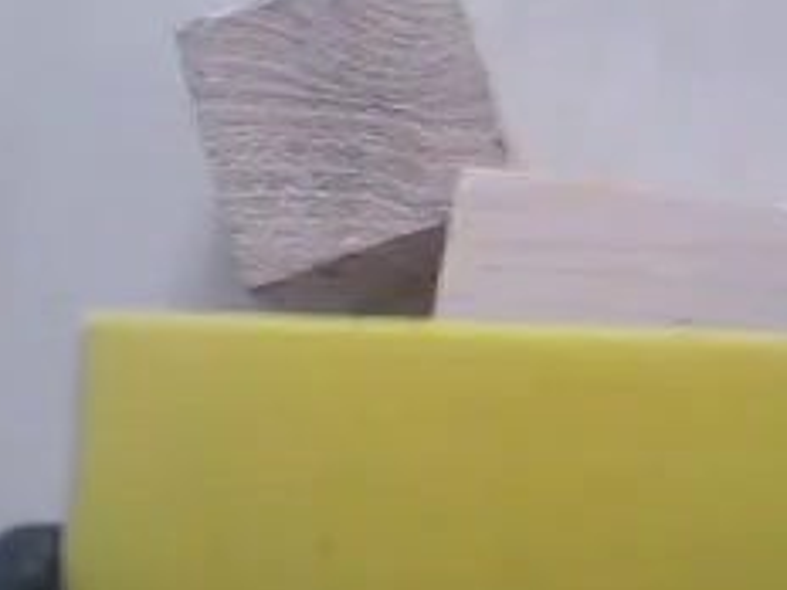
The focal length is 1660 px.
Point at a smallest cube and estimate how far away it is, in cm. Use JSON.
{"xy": [344, 93], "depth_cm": 28.1}
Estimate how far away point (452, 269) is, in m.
0.25
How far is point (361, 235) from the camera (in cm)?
27.6
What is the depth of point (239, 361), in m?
0.10
